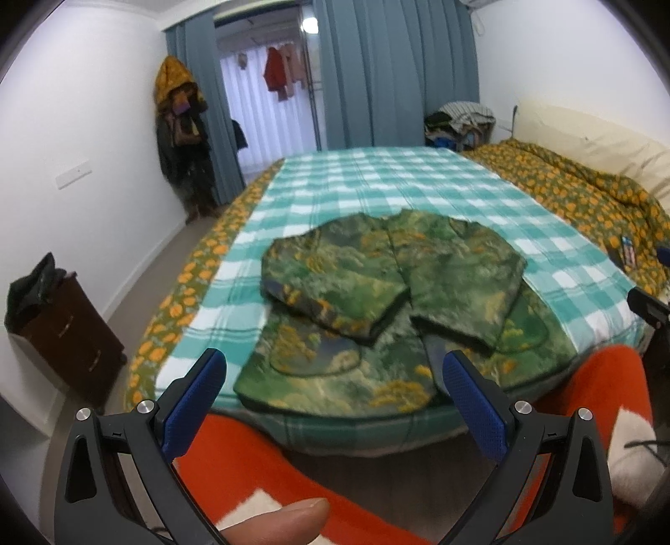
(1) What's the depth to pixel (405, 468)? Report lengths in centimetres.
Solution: 60.3 cm
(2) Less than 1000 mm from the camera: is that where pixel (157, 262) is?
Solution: no
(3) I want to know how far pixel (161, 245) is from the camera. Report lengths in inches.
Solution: 81.4 in
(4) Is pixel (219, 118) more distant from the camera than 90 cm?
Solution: yes
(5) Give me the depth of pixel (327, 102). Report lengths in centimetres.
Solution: 215.0 cm
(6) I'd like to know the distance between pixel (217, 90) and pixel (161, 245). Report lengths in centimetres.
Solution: 164.4 cm
